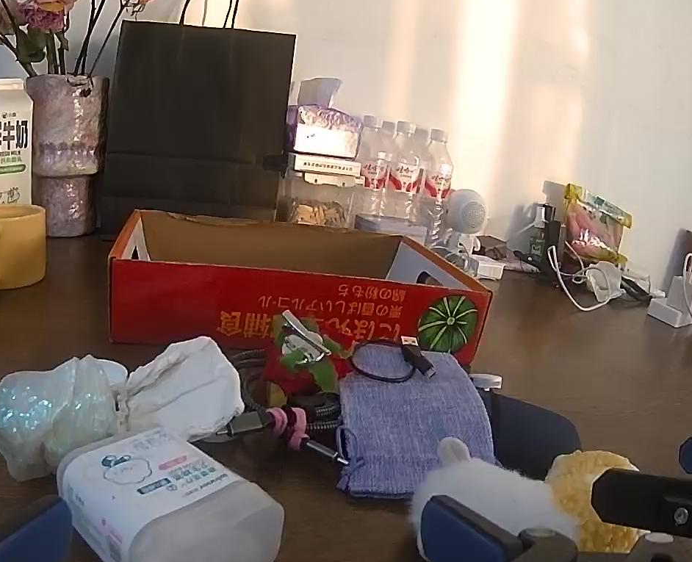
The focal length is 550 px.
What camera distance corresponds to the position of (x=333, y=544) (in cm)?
24.4

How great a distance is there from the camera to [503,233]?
108.6 centimetres

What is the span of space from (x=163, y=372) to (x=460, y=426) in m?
0.189

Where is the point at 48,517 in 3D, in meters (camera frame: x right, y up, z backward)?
(-0.065, -0.051, -0.100)

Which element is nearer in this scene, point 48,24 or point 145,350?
point 145,350

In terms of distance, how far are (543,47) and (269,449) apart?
1015mm

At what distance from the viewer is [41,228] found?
51.6cm

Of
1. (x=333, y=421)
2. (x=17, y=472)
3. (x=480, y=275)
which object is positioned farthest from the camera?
(x=480, y=275)

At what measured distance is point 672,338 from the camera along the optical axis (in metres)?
0.808

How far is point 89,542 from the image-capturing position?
7.47 inches

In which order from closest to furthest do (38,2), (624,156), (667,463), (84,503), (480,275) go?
(84,503)
(667,463)
(38,2)
(480,275)
(624,156)

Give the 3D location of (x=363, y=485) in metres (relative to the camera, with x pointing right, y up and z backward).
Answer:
(0.012, -0.110, -0.284)

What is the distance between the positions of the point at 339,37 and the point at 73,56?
433 mm

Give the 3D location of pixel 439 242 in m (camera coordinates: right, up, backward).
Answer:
(0.173, 0.074, -1.003)

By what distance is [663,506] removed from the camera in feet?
0.479

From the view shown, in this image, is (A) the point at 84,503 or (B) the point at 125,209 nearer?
(A) the point at 84,503

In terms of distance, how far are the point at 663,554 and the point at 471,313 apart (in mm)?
413

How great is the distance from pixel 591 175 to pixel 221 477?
44.72 inches

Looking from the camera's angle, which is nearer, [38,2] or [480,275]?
[38,2]

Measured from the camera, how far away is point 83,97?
680mm

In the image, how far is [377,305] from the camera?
1.505 ft

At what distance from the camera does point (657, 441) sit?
0.430m

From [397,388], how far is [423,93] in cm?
73.8
